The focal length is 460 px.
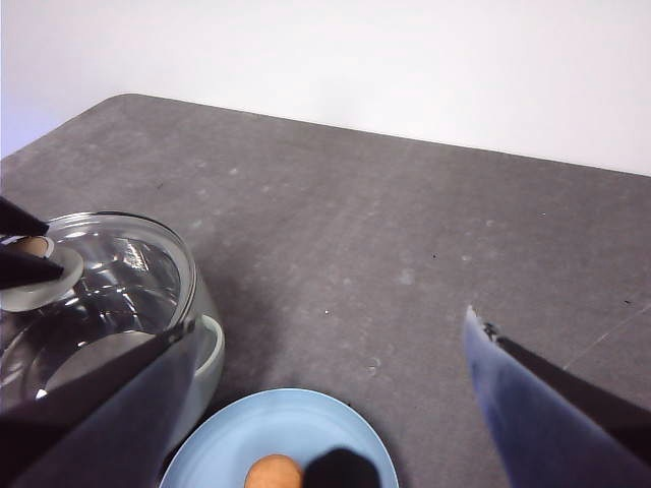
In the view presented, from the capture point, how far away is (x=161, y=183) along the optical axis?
74.8cm

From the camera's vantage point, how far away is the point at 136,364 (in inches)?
3.81

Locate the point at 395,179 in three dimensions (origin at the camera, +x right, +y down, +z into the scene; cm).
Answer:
(9.8, -10.1, 72.9)

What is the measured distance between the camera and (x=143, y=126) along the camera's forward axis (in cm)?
89.6

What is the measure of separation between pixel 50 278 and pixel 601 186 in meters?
0.713

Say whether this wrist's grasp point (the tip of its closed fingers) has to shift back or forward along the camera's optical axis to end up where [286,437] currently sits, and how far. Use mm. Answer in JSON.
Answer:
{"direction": "forward", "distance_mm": 295}

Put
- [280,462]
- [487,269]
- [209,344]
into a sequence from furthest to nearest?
1. [487,269]
2. [209,344]
3. [280,462]

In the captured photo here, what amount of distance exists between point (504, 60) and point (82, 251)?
2.027 feet

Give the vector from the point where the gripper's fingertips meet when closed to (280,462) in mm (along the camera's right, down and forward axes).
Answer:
(-42, 146, 227)

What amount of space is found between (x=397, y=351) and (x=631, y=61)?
0.508m

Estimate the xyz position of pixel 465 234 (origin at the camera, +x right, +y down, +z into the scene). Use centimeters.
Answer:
(17.9, -1.1, 62.4)

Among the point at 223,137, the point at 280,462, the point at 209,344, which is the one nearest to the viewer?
the point at 280,462

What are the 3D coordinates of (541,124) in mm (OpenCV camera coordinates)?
(325, -185, 721)

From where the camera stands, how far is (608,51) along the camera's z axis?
2.042 ft

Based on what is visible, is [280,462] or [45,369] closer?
[280,462]

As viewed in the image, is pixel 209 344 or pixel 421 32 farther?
pixel 421 32

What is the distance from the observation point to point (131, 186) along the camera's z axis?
747 mm

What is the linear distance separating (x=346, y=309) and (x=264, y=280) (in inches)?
4.50

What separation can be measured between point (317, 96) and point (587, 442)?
829 millimetres

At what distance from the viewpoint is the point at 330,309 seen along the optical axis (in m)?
0.540

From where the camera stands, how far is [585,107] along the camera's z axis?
681mm

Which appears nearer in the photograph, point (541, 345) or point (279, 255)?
point (541, 345)

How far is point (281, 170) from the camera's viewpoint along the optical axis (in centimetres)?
76.4

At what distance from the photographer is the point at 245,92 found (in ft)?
2.955

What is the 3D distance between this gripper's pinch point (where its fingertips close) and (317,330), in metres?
0.392

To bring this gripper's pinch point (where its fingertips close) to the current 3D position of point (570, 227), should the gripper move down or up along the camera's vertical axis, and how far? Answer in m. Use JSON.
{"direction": "up", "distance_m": 0.047}

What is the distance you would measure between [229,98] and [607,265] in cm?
72.8
